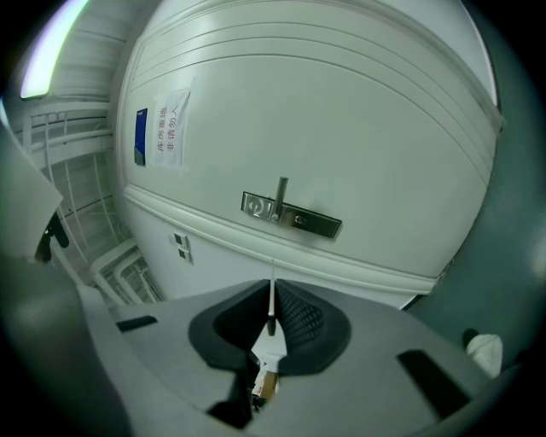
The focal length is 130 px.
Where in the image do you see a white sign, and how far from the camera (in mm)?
(171, 129), 361 mm

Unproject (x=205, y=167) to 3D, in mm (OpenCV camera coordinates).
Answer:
(-239, -173, 402)

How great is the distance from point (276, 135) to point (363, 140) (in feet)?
0.774

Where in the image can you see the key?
[271,310]

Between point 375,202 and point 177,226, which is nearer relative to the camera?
point 375,202

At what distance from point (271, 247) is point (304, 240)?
4.90 inches

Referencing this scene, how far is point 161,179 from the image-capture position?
467 mm

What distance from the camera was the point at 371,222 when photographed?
0.355m

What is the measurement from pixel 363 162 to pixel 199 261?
838 millimetres

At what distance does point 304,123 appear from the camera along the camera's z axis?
29.1 centimetres

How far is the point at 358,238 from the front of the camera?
0.387 metres

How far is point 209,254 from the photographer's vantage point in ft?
1.922

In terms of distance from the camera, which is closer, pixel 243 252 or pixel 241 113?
pixel 241 113

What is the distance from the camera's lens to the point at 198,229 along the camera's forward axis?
50.3 centimetres

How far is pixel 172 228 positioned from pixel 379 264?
0.971 metres

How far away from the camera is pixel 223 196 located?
17.02 inches

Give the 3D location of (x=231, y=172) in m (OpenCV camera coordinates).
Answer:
(-0.135, -0.143, 0.391)

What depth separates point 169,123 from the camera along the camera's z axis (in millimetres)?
352

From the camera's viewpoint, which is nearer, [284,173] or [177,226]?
[284,173]
